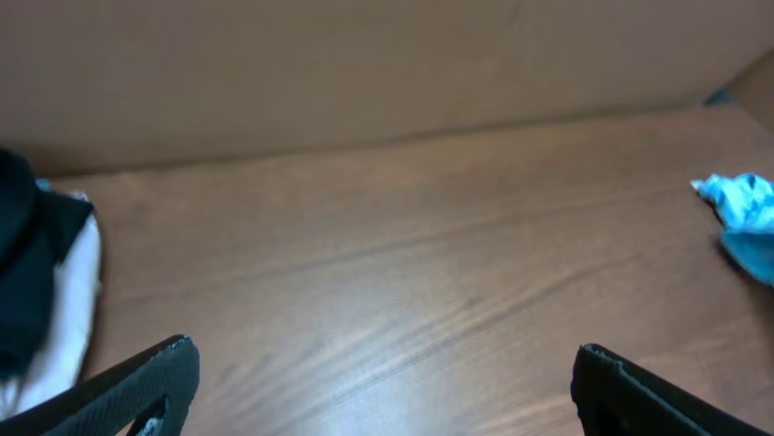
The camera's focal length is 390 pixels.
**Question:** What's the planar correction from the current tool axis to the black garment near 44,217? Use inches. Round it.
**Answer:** 11 inches left and 3 inches down

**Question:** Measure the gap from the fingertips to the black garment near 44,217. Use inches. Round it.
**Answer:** Approx. 14 inches

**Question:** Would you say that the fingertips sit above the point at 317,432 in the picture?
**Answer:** Yes

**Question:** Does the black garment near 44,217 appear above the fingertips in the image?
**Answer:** Yes

